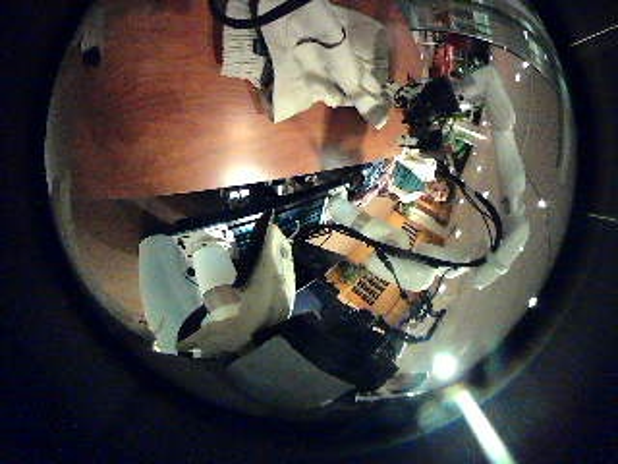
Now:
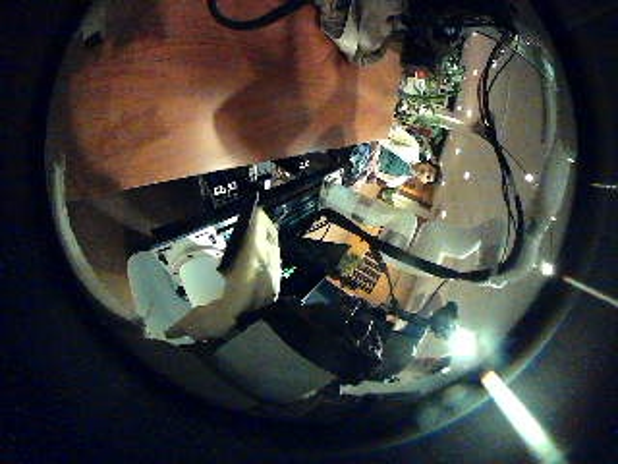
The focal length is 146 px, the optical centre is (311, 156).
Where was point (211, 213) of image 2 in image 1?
[227, 213]
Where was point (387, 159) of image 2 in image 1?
[401, 174]
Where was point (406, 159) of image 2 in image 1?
[420, 176]
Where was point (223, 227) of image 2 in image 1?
[234, 224]
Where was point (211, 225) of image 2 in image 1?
[225, 222]
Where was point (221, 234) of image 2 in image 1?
[231, 230]
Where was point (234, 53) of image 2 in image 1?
[245, 100]
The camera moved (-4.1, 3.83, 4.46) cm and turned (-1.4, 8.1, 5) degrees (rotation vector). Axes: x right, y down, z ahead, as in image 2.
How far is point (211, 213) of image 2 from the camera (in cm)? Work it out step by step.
Same point in image 1: (227, 213)
Lens distortion: too large to triangulate
Depth by eye ~ 24.0 cm
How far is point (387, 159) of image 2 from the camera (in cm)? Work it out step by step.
Same point in image 1: (401, 174)
Lens distortion: too large to triangulate
Depth by eye ~ 121.8 cm
